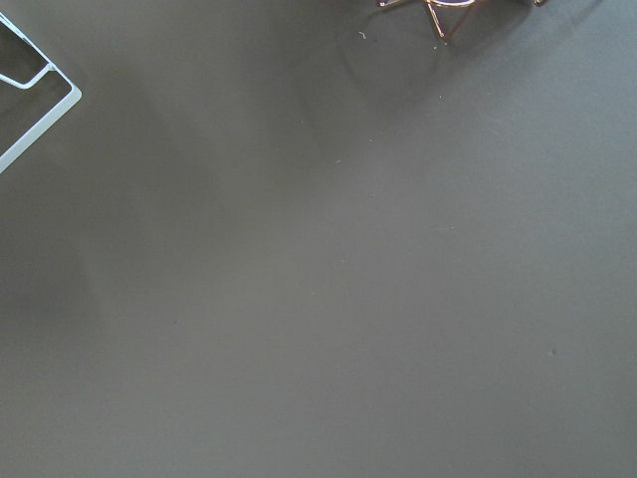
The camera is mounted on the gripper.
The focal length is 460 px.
[request] Guess how far the surface at (32, 245) is from the lens.
[reply] 346 millimetres
[request] What depth does the camera see the surface at (488, 463) at?
[reply] 371 millimetres
[request] Guess how far the surface at (418, 275) is from the lens.
[reply] 370 millimetres
